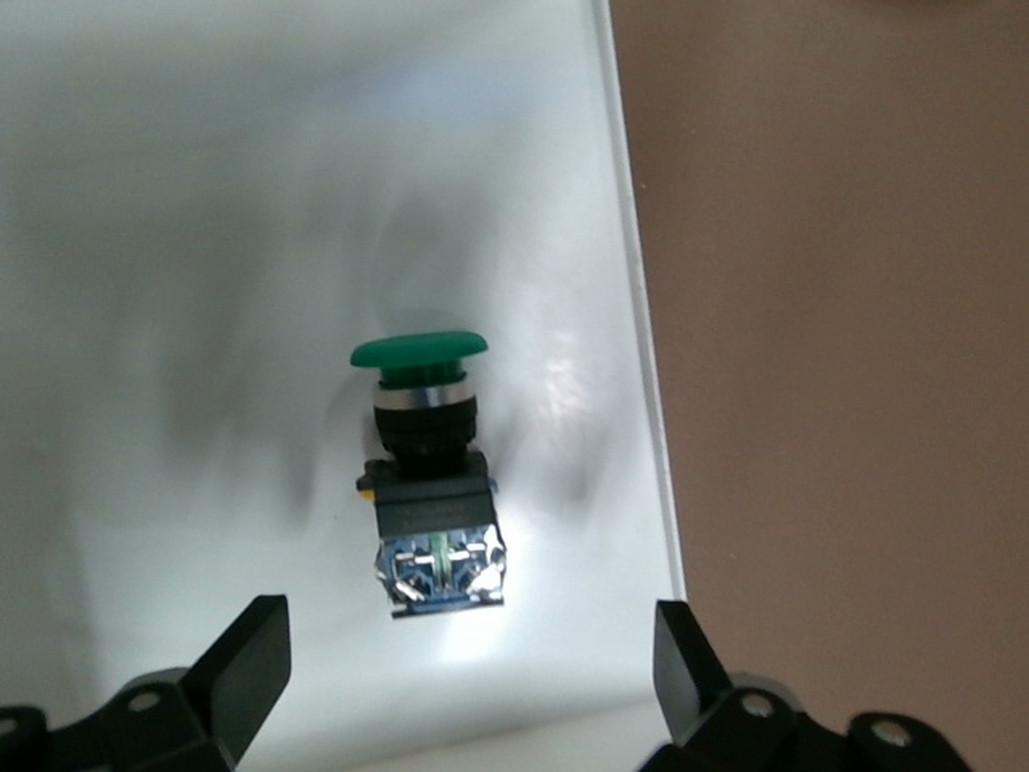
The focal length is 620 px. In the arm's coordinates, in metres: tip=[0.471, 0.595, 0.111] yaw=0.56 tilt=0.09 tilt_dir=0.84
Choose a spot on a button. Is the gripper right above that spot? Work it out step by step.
Button: pixel (425, 483)
Going straight down, the gripper lands at: (475, 586)
Gap right in the image: about -0.014 m
Gap up in the image: about 0.031 m
Image right, in the arm's axes = (cos(yaw), sin(yaw)) = (cos(0.56), sin(0.56)) = (0.847, 0.531)
Image up, in the arm's axes = (-sin(yaw), cos(yaw)) = (-0.531, 0.847)
Move = gap right * image right + gap up * image up = -0.014 * (0.847, 0.531) + 0.031 * (-0.531, 0.847) = (-0.028, 0.019) m
Goal = tip + move = (0.471, 0.595) + (-0.028, 0.019) = (0.443, 0.614) m
Length of the move = sqrt((-0.028)^2 + 0.019^2) = 0.034 m
Lined up (within 0.02 m)? 0.034 >= 0.02, so no
